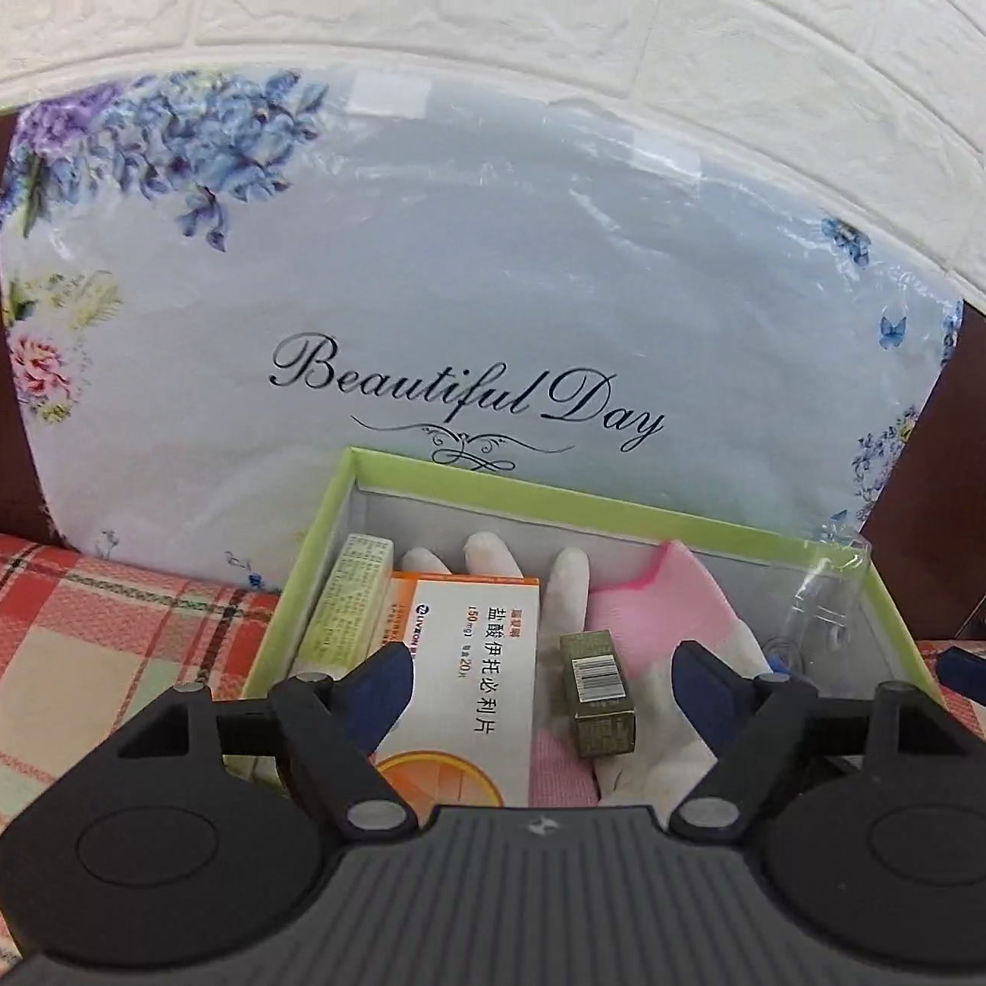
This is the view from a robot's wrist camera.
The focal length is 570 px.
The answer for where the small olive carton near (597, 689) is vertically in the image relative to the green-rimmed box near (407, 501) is down.
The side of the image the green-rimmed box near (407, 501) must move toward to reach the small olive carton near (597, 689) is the right.
